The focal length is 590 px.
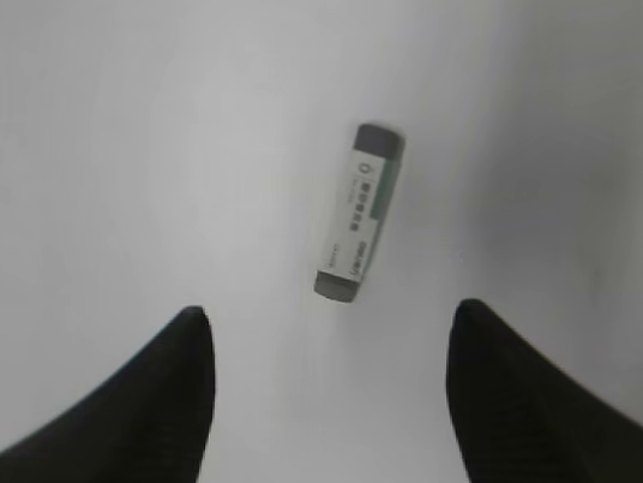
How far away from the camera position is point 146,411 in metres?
0.09

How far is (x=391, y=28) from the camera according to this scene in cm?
19.1

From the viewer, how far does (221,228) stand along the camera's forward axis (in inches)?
8.42

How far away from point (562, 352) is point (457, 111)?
0.316 ft

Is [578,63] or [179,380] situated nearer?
[179,380]

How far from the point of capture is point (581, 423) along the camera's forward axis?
3.01 inches

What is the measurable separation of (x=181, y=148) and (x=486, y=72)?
107 mm

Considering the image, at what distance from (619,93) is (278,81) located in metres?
0.11

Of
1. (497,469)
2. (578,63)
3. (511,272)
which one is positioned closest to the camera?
(497,469)

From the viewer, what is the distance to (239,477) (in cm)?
24.0

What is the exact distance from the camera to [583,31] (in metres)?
0.19

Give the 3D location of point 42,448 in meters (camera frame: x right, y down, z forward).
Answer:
(-0.034, 0.025, 0.074)

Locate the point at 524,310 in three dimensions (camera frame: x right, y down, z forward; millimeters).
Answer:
(74, 25, 212)

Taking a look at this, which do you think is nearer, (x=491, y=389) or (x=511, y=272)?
(x=491, y=389)

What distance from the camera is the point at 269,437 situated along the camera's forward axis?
9.23 inches

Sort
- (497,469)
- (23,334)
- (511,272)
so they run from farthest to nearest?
(23,334)
(511,272)
(497,469)

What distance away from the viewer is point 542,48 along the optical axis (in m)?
0.19

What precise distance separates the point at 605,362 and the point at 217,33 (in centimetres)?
18.0

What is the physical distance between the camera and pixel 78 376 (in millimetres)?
234

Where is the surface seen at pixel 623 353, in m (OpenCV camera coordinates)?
(0.110, 0.041, 0.214)

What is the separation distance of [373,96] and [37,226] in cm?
13.0

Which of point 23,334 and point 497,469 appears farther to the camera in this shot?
point 23,334

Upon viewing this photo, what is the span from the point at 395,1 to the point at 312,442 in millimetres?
165
